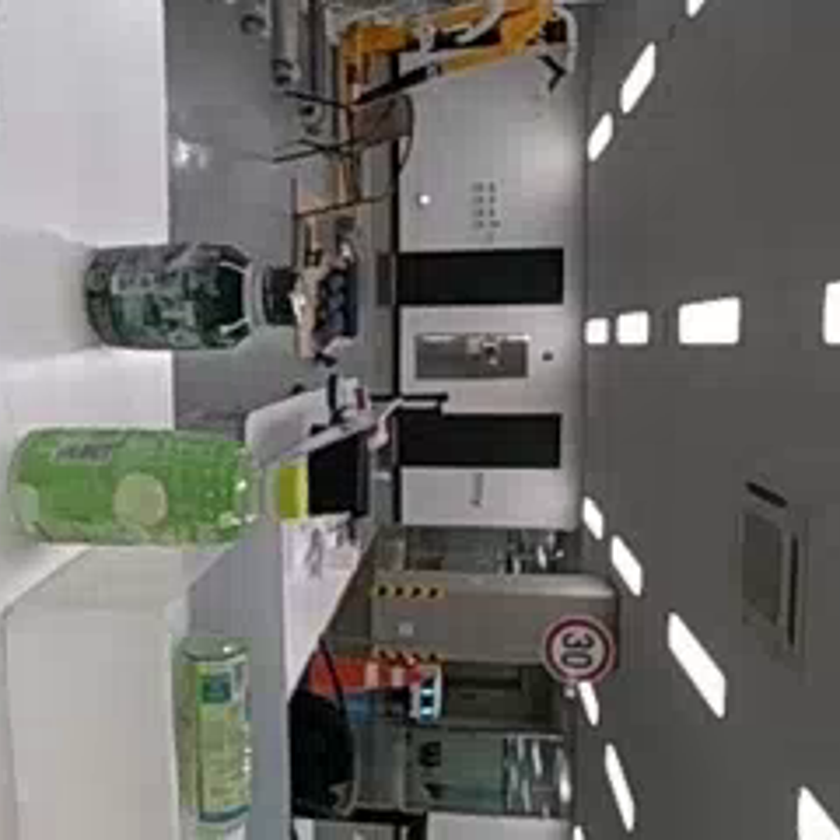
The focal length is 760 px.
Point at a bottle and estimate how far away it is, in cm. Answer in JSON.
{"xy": [180, 295], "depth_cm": 44.2}
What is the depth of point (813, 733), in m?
3.610
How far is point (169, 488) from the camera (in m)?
0.364
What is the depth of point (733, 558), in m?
4.726
